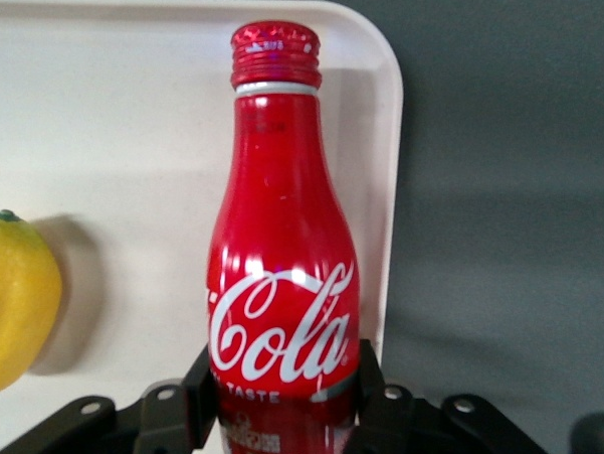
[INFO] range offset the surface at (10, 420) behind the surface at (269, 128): 8 centimetres
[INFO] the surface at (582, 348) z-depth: 17 centimetres
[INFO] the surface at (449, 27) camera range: 15 centimetres
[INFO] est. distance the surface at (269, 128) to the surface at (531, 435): 18 centimetres
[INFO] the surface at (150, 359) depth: 18 centimetres
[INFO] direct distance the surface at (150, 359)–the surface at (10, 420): 8 centimetres
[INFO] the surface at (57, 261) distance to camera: 18 centimetres
